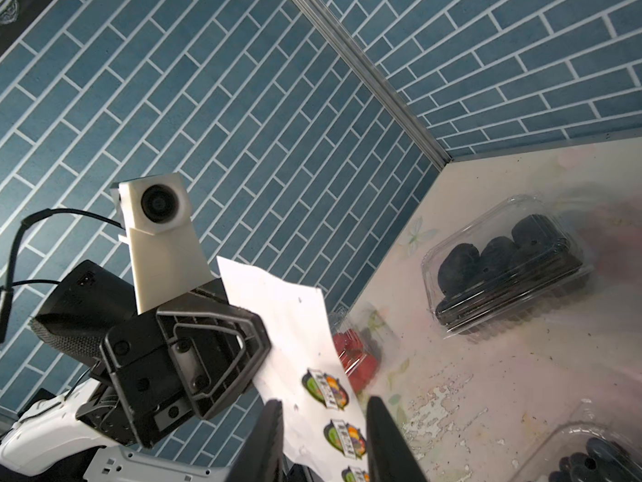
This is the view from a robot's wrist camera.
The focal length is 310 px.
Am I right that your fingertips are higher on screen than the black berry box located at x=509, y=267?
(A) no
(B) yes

(A)

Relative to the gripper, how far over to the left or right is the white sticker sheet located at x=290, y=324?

Left 0.01 metres

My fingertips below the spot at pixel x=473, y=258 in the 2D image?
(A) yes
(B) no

(A)

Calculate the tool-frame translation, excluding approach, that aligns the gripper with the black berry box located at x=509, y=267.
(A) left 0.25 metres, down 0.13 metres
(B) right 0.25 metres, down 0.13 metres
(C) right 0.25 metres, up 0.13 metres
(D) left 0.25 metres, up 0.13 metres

(B)

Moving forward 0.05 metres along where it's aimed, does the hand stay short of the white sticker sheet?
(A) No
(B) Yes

(A)

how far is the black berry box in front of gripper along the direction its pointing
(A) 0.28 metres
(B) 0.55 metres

(A)

